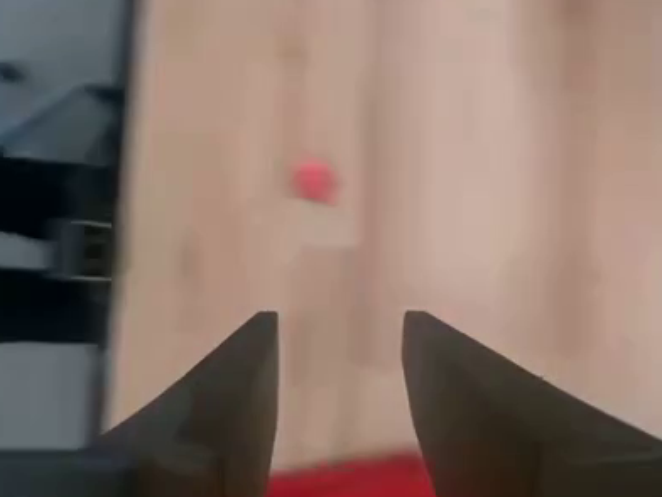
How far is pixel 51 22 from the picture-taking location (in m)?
1.63

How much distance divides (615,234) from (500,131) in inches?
3.58

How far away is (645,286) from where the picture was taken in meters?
0.32

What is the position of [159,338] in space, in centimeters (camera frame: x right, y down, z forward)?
(-13.2, 7.0, 41.3)

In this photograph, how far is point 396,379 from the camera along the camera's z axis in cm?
35.7

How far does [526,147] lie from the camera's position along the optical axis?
0.34 metres

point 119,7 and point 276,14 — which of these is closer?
point 276,14

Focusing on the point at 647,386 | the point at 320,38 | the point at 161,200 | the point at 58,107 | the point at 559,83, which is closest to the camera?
the point at 647,386

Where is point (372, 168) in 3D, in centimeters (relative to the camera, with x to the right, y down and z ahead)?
(2.8, -5.5, 37.3)

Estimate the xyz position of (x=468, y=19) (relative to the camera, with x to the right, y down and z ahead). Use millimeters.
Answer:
(90, -151, 361)

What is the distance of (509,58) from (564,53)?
3.2 cm

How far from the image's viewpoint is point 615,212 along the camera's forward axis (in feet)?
1.07

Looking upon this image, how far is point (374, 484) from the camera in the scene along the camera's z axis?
1.128 ft

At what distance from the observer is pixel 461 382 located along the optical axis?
0.08m

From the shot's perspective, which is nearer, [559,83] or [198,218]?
[559,83]

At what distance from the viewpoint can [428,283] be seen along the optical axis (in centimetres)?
35.6

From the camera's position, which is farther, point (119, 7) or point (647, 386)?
point (119, 7)

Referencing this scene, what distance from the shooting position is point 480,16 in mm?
359

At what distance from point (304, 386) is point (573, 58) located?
271 millimetres

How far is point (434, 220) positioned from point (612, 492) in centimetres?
31.3

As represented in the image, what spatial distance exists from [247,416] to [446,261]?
0.30 metres

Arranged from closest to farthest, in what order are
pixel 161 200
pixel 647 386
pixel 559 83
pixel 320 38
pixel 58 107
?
pixel 647 386 → pixel 559 83 → pixel 320 38 → pixel 161 200 → pixel 58 107

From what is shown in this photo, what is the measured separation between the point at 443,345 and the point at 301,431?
307 millimetres
